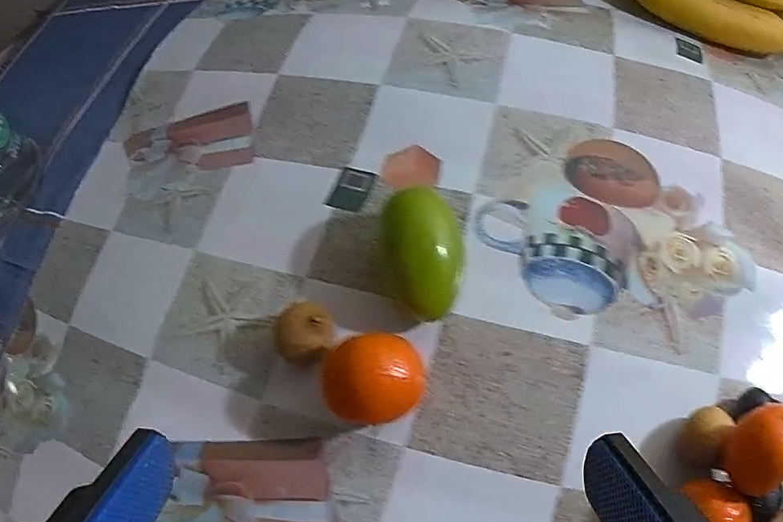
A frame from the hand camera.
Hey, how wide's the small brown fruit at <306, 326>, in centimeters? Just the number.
2.4
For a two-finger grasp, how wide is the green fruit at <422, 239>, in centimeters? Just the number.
3.2
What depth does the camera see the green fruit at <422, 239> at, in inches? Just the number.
7.5
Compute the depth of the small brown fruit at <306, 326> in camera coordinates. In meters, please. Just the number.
0.197
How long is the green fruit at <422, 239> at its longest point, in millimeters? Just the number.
54
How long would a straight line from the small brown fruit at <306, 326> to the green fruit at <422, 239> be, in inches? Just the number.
2.3
